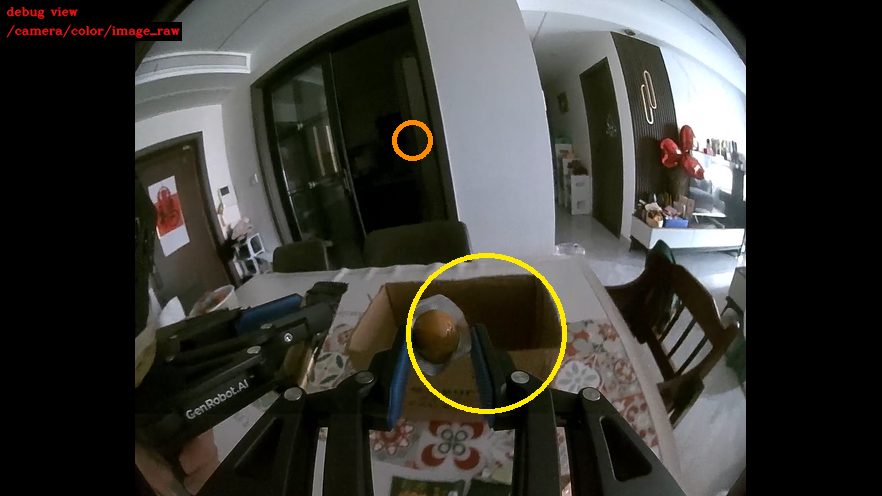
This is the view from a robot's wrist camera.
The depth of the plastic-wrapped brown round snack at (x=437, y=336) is eleven centimetres.
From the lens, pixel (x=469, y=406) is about twenty-four centimetres away.
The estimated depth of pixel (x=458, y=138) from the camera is one hundred twenty-nine centimetres.
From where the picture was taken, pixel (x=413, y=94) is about one hundred thirty-six centimetres away.
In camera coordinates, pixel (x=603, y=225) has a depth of two hundred seventy-two centimetres.
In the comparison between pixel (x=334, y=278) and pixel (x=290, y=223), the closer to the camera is pixel (x=334, y=278).
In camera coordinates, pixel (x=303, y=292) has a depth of seventy-three centimetres.
